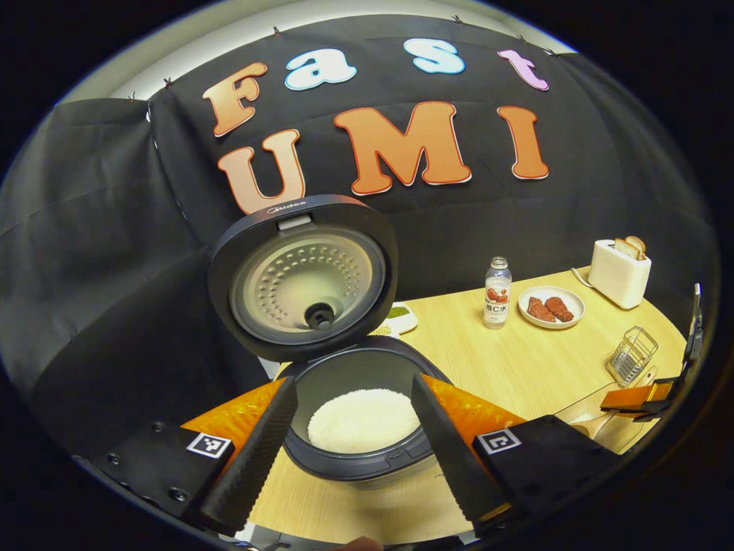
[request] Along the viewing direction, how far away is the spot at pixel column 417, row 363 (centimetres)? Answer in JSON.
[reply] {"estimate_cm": 30.4}
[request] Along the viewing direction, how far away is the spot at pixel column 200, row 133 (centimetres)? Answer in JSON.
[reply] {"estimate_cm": 60.2}
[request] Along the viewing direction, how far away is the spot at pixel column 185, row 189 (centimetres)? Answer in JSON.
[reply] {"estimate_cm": 69.7}
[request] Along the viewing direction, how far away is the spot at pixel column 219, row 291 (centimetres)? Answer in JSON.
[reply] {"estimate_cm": 22.2}
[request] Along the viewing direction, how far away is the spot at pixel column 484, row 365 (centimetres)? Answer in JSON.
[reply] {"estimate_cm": 44.0}
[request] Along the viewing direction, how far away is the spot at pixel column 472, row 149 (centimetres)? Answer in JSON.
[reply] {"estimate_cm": 57.1}
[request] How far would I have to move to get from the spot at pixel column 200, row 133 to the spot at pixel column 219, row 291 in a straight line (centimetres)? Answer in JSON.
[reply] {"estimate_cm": 86.0}
